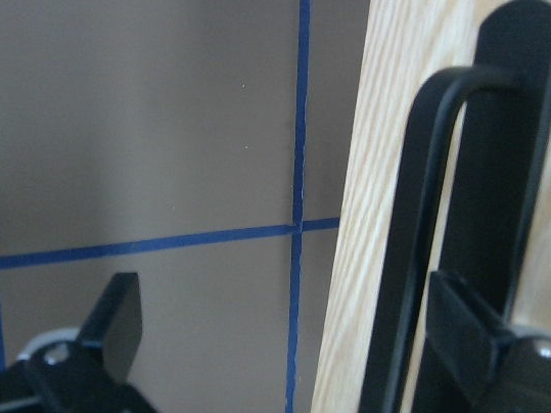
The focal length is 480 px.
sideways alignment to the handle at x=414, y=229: 4cm to the right
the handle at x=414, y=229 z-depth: 14cm
